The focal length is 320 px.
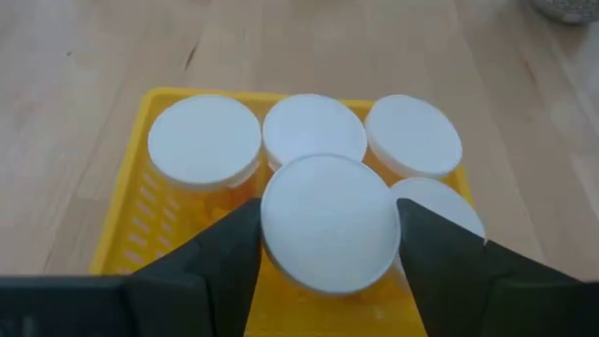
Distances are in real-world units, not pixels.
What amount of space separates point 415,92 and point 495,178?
0.08m

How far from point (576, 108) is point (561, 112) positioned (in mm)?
17

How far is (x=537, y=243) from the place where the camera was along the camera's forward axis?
19.2 centimetres

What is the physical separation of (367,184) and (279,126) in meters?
0.04

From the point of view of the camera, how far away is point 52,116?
19.7cm

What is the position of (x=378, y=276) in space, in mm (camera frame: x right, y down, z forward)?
(21, 29, 86)

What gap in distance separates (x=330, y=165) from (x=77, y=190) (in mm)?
156

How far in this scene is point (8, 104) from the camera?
0.20 m

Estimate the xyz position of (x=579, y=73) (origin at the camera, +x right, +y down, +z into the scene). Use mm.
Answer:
(247, -83, 275)

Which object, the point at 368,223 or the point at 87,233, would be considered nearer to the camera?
the point at 368,223

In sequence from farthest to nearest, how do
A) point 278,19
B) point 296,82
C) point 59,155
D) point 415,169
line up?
1. point 278,19
2. point 296,82
3. point 59,155
4. point 415,169

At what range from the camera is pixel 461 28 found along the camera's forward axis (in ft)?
0.95

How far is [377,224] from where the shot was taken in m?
0.09

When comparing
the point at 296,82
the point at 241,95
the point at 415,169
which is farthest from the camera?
the point at 296,82

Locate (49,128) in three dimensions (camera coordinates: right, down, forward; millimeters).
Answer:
(-154, -24, 192)

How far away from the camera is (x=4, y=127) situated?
0.19 m

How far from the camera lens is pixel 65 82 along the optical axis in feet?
0.69

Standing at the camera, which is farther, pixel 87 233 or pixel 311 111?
pixel 87 233

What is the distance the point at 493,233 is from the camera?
193 mm

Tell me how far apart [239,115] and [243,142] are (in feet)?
0.05

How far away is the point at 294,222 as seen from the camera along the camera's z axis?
0.09 m

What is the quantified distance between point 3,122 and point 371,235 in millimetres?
231

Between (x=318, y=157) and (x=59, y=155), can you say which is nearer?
(x=318, y=157)
